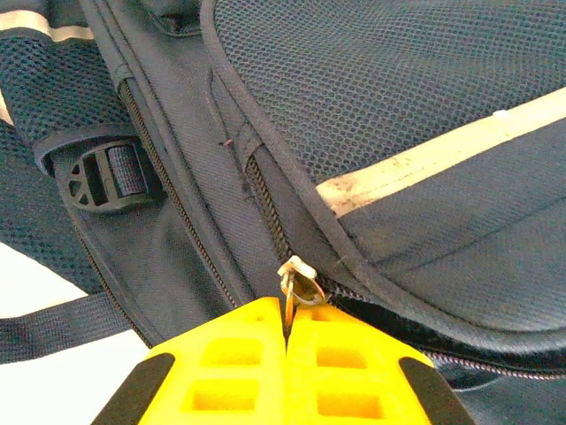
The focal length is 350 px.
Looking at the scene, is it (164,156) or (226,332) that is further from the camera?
(164,156)

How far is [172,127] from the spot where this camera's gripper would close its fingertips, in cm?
7.1

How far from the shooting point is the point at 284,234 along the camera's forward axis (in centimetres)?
8.4

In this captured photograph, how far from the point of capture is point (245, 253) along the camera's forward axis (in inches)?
3.76

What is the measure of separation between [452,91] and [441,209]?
0.115 feet

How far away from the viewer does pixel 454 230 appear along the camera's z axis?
0.078 metres

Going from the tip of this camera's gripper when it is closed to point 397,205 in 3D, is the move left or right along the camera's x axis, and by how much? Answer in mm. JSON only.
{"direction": "right", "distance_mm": 26}

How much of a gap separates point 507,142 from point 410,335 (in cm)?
5.3

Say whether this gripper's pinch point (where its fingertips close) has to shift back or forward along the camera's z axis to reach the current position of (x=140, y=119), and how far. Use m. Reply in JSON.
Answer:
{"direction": "forward", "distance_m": 0.029}

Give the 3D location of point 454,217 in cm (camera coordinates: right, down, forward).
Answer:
(3.9, 0.1, 7.9)

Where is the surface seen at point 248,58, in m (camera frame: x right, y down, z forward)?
(-0.010, -0.045, 0.102)

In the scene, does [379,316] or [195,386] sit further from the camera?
[379,316]

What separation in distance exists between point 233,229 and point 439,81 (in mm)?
70

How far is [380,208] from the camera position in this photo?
7.9 cm

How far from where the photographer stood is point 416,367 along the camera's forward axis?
0.061m

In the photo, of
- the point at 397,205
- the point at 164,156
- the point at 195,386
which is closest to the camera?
the point at 195,386

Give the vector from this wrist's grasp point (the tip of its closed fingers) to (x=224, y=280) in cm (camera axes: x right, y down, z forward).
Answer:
(-1.7, -1.0, 0.3)

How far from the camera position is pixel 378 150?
85mm

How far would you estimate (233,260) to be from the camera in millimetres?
98

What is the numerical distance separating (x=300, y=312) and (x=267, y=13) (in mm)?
93

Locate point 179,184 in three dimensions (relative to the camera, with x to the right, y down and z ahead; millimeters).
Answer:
(-33, -9, 112)

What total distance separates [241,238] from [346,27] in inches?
2.82

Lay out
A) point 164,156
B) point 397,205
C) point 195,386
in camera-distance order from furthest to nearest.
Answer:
point 164,156 > point 397,205 > point 195,386

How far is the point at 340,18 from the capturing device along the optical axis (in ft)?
0.355

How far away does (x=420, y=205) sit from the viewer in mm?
79

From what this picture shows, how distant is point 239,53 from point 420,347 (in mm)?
94
